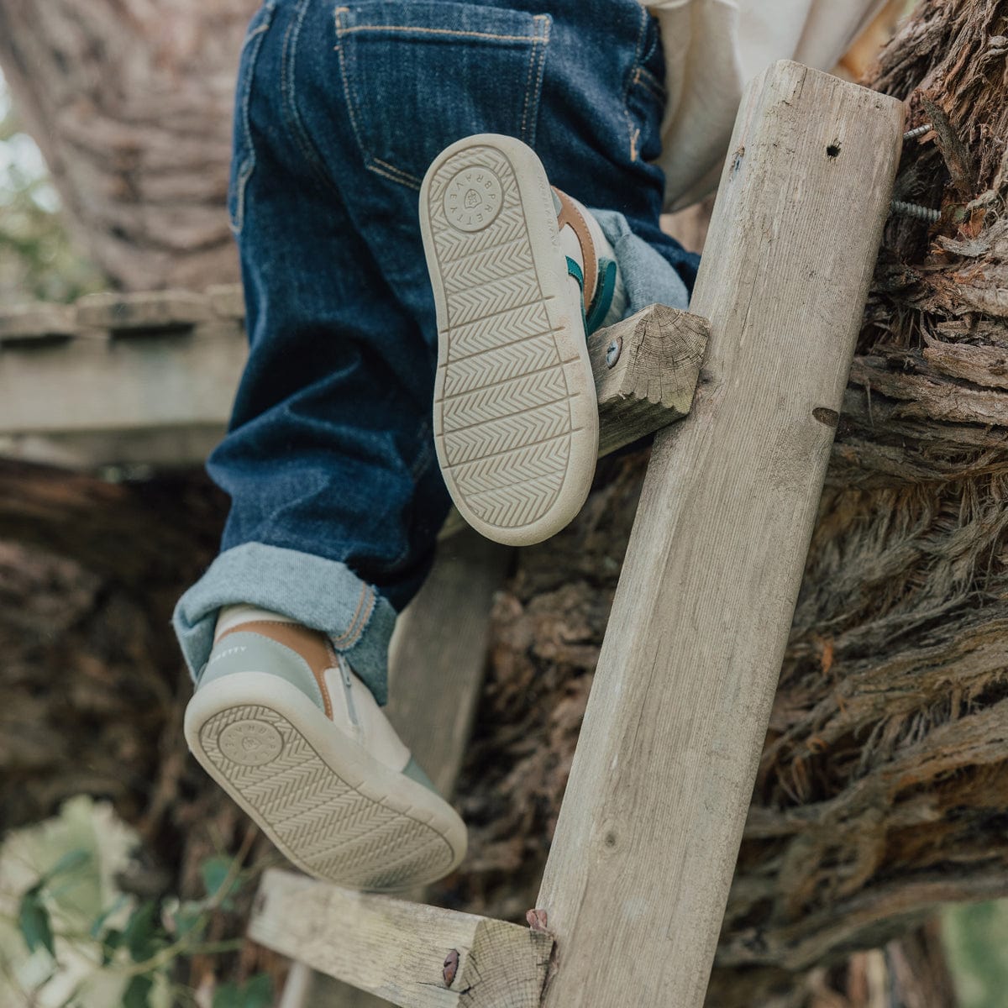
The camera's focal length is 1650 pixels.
What's the camera depth reading for the child's shoe near (x=514, y=336)? [centimeters] Number only.
64.6
Between the spot at (x=341, y=615) and the spot at (x=708, y=839), which is further from where the shot was taken?
spot at (x=341, y=615)
camera to the spot at (x=296, y=484) distance pls
[centimeters] Number only.
74.2
At what distance from the camera does the rolled denim cuff near (x=291, y=599) appear? [centimeters] Number only.
70.7
How far away does the spot at (x=349, y=826) sit from the point where this was shot? [centimeters] Number only.
70.3
